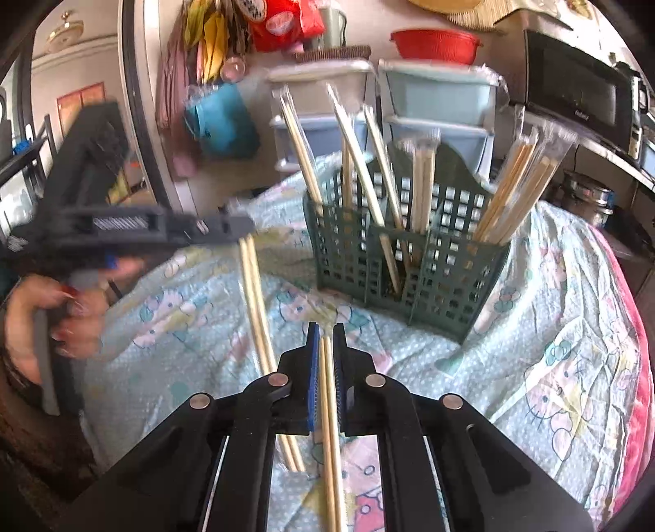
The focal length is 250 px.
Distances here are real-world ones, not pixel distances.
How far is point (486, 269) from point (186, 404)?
0.206 metres

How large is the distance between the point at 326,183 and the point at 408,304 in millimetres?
147

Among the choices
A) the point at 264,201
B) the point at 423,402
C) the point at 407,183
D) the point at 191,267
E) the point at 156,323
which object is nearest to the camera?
the point at 423,402

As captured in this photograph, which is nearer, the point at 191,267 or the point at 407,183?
the point at 407,183

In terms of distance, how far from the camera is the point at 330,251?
25.9cm

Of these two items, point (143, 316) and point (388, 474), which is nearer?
point (388, 474)

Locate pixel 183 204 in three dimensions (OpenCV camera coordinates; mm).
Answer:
(-885, -401, 1355)

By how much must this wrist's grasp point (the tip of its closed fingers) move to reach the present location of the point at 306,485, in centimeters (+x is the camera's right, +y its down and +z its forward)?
(-1.5, 12.3, 0.5)

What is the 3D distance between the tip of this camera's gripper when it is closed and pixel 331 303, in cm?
14.3

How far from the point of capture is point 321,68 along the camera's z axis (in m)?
0.553

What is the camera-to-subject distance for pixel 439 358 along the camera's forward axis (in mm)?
205

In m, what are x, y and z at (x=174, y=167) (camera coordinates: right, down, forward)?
(-0.867, -0.582, 1.166)

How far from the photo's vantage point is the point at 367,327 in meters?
0.243

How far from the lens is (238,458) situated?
0.145 ft

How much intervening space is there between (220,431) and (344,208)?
0.195m

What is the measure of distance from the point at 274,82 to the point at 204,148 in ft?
1.733

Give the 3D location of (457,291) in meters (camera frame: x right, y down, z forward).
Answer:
(0.116, 0.020, 0.200)

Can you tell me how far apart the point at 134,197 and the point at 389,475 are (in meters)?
4.304

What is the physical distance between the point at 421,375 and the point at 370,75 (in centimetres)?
77.9

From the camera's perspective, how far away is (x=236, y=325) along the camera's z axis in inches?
10.13

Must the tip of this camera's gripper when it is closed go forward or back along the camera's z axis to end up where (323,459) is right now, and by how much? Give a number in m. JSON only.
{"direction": "forward", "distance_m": 0.021}

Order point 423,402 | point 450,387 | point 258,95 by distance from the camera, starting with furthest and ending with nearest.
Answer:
point 258,95
point 450,387
point 423,402

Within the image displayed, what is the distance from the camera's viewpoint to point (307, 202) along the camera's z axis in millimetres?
235

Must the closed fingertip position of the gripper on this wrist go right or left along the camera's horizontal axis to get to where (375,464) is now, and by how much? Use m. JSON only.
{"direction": "right", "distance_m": 0.036}

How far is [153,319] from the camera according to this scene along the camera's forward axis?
268mm

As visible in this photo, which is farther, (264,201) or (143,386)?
(264,201)

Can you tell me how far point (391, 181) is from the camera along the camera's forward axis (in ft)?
0.754
